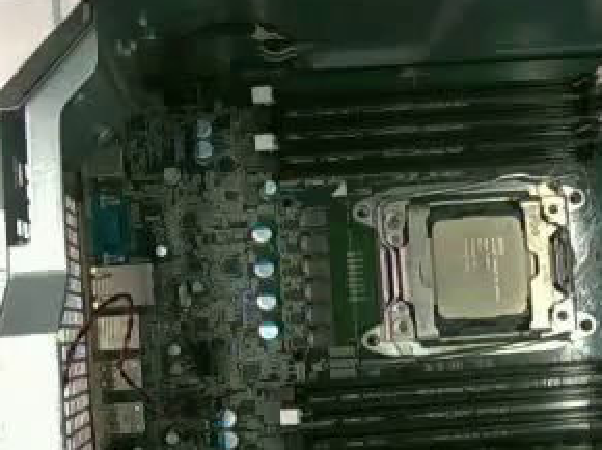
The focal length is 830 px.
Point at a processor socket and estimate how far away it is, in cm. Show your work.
Pixel: (478, 256)
Endpoints: (380, 273), (571, 260)
Apparent size = √((571 - 380)² + (273 - 260)²) = 191 px
Real size ≈ 8.3 cm
Distance from the camera = focal length × real size / apparent size = 830 × 8.3 / 191 = 36.1 cm
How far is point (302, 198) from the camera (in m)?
0.360
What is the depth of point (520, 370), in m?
0.357
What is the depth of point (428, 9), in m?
0.297
